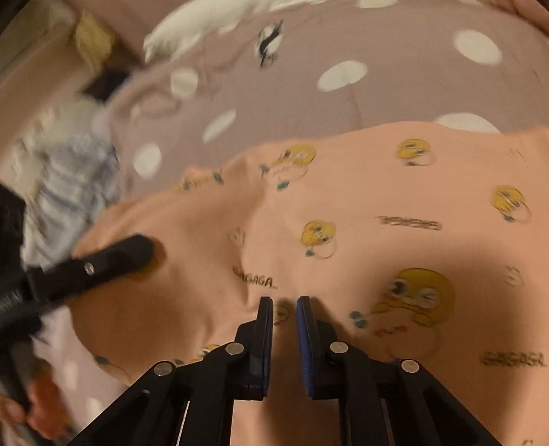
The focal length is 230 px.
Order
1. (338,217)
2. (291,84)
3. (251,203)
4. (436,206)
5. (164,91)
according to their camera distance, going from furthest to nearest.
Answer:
(164,91)
(291,84)
(251,203)
(338,217)
(436,206)

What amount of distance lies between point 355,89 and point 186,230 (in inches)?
8.86

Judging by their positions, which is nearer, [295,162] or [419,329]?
[419,329]

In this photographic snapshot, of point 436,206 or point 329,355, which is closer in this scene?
point 329,355

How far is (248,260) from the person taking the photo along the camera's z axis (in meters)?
0.154

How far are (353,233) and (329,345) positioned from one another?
6.3 cm

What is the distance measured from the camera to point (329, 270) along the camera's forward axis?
12.0 centimetres

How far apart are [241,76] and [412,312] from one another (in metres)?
0.437

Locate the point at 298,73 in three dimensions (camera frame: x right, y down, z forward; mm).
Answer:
(33, -222, 297)

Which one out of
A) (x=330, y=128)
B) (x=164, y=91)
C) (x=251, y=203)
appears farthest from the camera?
(x=164, y=91)

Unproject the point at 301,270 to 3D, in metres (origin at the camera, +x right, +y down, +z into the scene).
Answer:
(0.015, 0.027, 0.130)

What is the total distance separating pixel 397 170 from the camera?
127 millimetres

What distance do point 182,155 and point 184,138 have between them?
0.182 feet

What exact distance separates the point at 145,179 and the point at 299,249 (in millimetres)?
411

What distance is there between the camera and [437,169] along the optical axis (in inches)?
4.47

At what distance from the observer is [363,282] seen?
0.104 meters

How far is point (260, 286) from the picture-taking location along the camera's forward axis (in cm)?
14.0

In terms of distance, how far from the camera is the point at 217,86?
0.394 m

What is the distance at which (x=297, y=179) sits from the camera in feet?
0.540

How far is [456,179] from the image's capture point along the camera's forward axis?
10.4cm

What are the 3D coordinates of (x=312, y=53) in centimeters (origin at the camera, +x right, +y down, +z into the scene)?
(5.3, -25.8, 28.6)

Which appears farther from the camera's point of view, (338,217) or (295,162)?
(295,162)

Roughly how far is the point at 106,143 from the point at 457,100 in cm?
104.7
